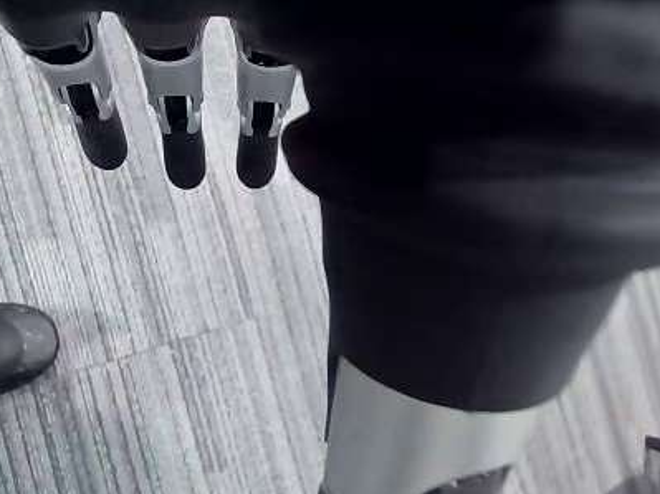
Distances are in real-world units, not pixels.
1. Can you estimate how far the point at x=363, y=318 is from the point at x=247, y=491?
My estimate is 0.426 metres.
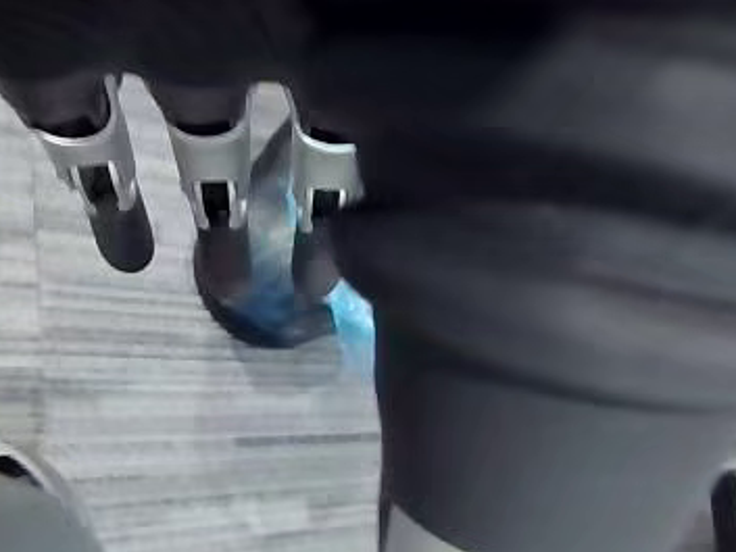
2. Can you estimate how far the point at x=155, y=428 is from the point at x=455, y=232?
My estimate is 0.575 metres.
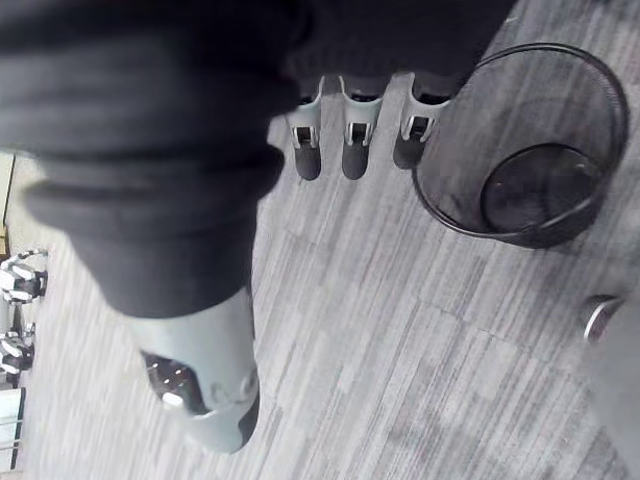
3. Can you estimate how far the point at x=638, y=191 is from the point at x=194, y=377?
My estimate is 0.656 metres.
